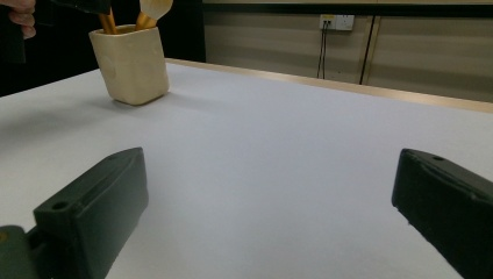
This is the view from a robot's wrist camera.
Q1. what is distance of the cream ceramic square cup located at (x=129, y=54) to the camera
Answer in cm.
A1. Maybe 35.9 centimeters.

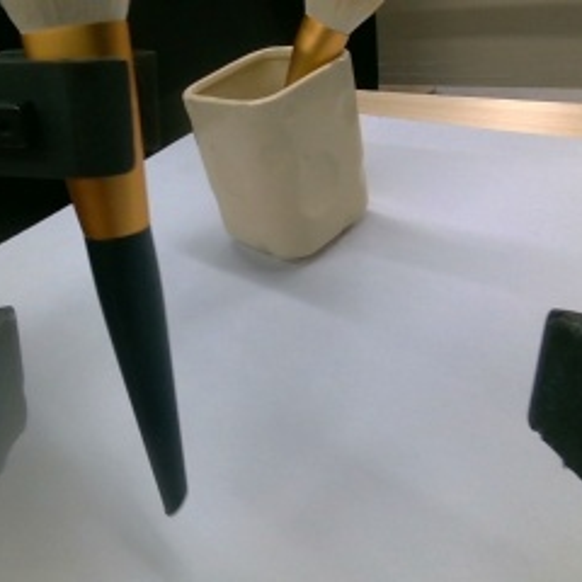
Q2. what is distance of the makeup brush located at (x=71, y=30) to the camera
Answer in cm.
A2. Maybe 10.0 centimeters.

